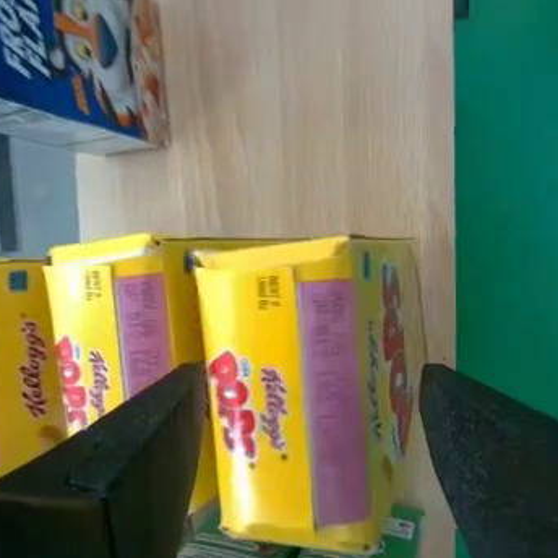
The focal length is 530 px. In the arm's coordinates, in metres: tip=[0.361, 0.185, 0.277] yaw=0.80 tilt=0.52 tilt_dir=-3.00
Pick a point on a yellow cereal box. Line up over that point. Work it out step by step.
Yellow cereal box: at (310, 304)
Spot straight below the gripper: (322, 380)
Offset right in the image ≈ -0.002 m
Offset up in the image ≈ 0.016 m
Image right, in the arm's axes = (cos(yaw), sin(yaw)) = (cos(0.80), sin(0.80)) = (0.697, 0.717)
Image up, in the arm's axes = (-sin(yaw), cos(yaw)) = (-0.717, 0.697)
Move = offset right × image right + offset up × image up = -0.002 × (0.697, 0.717) + 0.016 × (-0.717, 0.697) = (-0.013, 0.010) m
New position = tip + move = (0.361, 0.185) + (-0.013, 0.010) = (0.348, 0.195) m
Distance to move = √((-0.013)² + 0.010²) = 0.016 m
Lined up to begin with (within 0.02 m)? 0.016 < 0.02, so yes
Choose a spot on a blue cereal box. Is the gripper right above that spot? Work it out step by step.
Blue cereal box: at (36, 68)
Spot straight below the gripper: (322, 380)
Offset right in the image ≈ -0.115 m
Offset up in the image ≈ 0.096 m
Image right, in the arm's axes = (cos(yaw), sin(yaw)) = (cos(0.80), sin(0.80)) = (0.697, 0.717)
Image up, in the arm's axes = (-sin(yaw), cos(yaw)) = (-0.717, 0.697)
Move = offset right × image right + offset up × image up = -0.115 × (0.697, 0.717) + 0.096 × (-0.717, 0.697) = (-0.149, -0.016) m
New position = tip + move = (0.361, 0.185) + (-0.149, -0.016) = (0.212, 0.169) m
Distance to move = √((-0.149)² + (-0.016)²) = 0.150 m
Lined up (within 0.02 m)? 0.150 ≥ 0.02, so no
